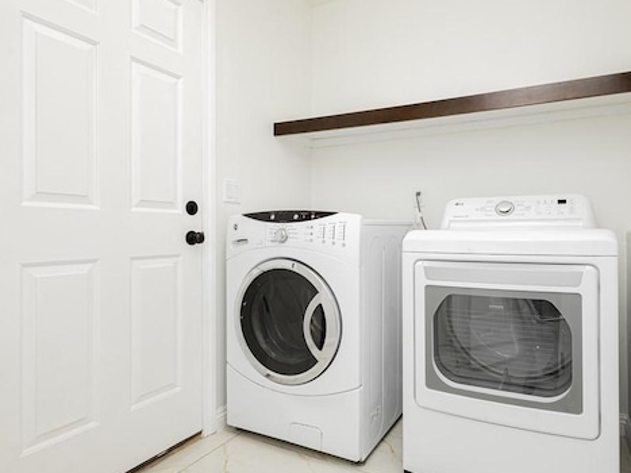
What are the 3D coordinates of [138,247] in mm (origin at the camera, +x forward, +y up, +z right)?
(1649, -43, -661)

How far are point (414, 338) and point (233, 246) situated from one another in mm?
898

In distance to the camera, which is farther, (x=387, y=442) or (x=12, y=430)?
(x=387, y=442)

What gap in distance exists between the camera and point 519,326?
4.31 ft

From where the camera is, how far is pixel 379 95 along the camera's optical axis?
2448mm

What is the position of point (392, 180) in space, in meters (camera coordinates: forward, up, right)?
(2.39, 0.32, 0.45)

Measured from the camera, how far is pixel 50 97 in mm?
1398

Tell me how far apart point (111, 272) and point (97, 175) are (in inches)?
13.5

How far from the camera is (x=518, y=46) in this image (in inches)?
80.1

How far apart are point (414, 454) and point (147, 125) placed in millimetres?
1585

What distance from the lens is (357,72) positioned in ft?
8.30

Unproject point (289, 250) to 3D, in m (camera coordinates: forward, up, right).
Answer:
(1.74, -0.06, -0.10)

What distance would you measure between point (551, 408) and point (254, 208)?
1.56m

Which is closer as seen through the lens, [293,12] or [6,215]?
[6,215]

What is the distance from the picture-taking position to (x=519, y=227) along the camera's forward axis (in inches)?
67.5

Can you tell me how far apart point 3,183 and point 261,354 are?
109 cm

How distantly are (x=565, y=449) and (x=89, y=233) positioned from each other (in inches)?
65.9

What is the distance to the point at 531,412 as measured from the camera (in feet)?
4.13

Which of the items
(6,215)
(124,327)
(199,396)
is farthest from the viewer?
(199,396)

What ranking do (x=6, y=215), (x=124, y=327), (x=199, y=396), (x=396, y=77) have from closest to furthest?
(x=6, y=215)
(x=124, y=327)
(x=199, y=396)
(x=396, y=77)

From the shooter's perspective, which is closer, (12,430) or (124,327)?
(12,430)

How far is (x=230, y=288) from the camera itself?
191cm

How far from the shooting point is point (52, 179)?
1401mm
